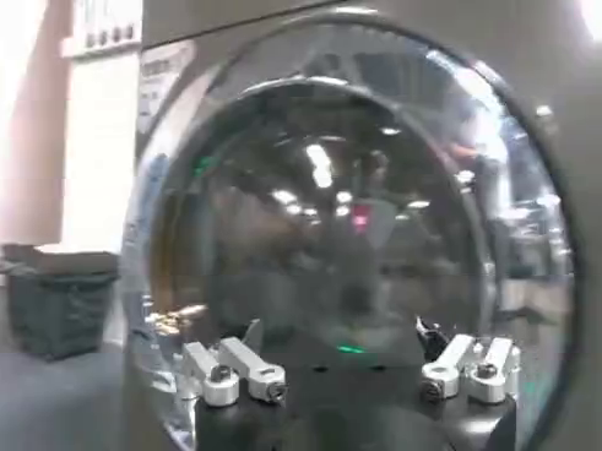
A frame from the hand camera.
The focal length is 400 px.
(1) How much distance separates the camera from the point at (556, 242) in inches? Number only.
Solution: 12.8
(2) Is the point at (481, 113) or the point at (280, 142) the nearer one?
Solution: point at (481, 113)
(3) Estimate depth: the point at (119, 338). [inches] Number only.
Solution: 73.6
(4) How far is the point at (585, 223) from where the picture was taken in inches? Number only.
Solution: 12.4
(5) camera to the point at (243, 179) distance pls
[inches] Number only.
Solution: 20.1
(6) What's the camera's distance to the point at (200, 39) in inches? Number only.
Solution: 20.7
